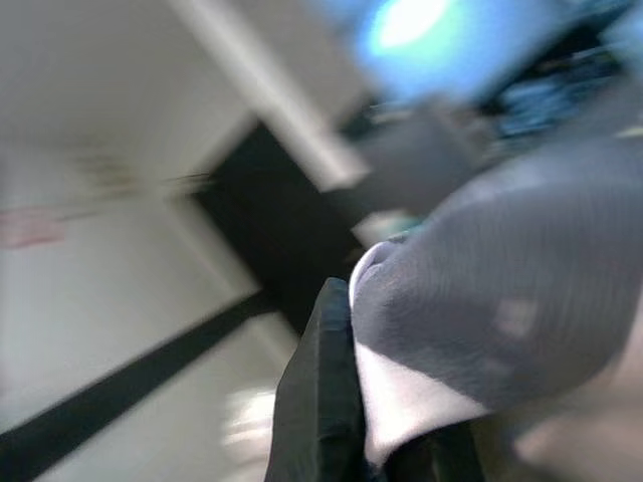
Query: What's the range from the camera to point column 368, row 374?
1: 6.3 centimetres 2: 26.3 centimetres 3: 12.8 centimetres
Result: 1: 6.3 centimetres
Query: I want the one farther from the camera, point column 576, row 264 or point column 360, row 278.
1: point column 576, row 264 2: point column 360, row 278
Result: 2: point column 360, row 278
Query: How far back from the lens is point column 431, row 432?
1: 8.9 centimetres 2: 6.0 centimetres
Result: 2: 6.0 centimetres
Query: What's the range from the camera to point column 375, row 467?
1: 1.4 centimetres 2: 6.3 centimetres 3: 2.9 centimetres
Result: 2: 6.3 centimetres
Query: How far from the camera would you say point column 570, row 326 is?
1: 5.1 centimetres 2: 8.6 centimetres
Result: 1: 5.1 centimetres
